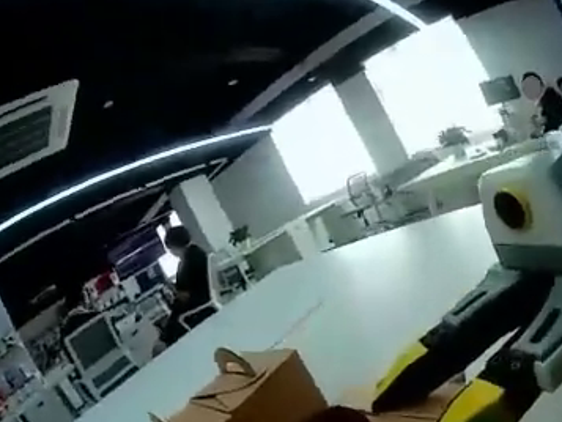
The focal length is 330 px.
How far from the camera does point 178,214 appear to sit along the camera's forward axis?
6041 mm

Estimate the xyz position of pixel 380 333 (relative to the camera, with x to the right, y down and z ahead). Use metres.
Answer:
(0.139, 0.168, 0.427)

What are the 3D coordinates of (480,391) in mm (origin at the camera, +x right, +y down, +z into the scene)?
(88, 75, 110)

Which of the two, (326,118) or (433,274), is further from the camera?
(326,118)

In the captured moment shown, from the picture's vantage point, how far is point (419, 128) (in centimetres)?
407.5

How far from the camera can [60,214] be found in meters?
4.060

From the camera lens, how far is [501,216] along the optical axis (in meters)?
0.158

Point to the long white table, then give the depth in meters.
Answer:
[369, 299], 0.564 meters

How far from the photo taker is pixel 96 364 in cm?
205.8

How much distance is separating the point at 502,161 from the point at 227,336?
215.0 centimetres

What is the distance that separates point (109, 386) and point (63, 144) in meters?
2.005

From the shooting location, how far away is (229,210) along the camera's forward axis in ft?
21.314

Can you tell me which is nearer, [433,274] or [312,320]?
[433,274]

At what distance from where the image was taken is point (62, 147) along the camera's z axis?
2.399 m

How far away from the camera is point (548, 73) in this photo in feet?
8.967

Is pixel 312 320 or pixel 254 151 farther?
pixel 254 151

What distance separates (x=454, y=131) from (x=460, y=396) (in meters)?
3.380

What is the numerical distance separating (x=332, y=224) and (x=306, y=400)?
4.686 m
